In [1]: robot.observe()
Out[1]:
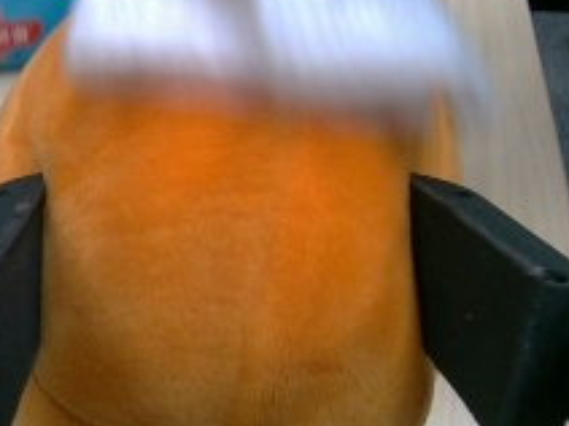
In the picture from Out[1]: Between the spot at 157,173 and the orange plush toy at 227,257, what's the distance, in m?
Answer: 0.015
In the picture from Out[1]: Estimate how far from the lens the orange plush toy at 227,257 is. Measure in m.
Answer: 0.078
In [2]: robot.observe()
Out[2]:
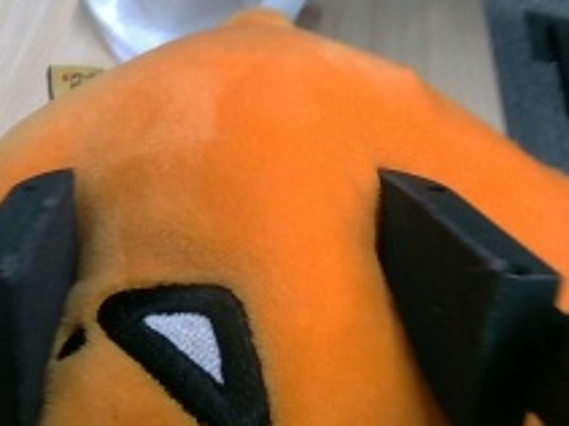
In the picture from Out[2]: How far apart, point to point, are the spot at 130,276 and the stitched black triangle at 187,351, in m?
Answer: 0.014
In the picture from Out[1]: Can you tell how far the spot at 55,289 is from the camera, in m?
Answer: 0.080
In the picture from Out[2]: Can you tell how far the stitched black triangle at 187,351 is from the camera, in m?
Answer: 0.080
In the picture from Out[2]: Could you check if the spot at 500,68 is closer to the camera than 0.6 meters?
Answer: no
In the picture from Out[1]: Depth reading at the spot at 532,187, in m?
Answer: 0.251
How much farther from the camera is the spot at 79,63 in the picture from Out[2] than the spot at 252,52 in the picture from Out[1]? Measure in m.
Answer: 0.126
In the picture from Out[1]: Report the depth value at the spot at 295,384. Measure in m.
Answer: 0.077
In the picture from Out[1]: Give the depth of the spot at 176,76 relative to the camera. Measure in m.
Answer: 0.080
